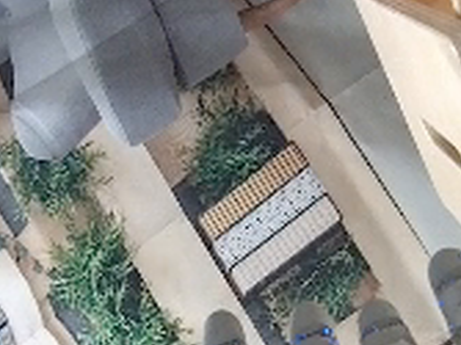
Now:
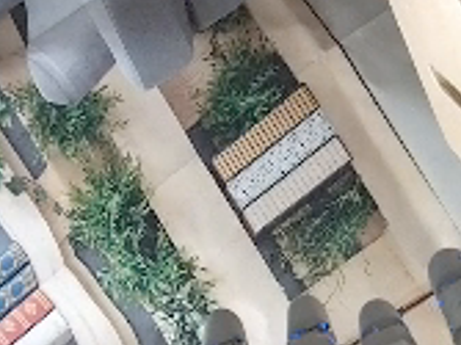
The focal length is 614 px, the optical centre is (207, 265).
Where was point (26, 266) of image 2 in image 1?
[3, 326]
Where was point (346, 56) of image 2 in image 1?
[335, 114]
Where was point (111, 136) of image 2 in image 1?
[95, 193]
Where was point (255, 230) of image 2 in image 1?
[243, 291]
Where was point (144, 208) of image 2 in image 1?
[128, 267]
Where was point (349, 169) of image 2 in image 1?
[339, 229]
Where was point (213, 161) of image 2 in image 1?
[200, 219]
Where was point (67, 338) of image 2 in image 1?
out of view
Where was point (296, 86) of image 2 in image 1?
[285, 144]
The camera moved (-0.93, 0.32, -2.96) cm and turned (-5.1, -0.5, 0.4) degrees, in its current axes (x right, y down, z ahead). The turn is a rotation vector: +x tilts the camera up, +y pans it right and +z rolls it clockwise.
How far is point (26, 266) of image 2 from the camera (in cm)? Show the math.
In image 1: (3, 326)
Lens distortion: small, but non-square pixels can throw off triangulation
Depth: about 77.1 cm
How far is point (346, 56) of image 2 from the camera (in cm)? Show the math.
In image 1: (335, 114)
Lens distortion: small, but non-square pixels can throw off triangulation
Depth: about 62.7 cm
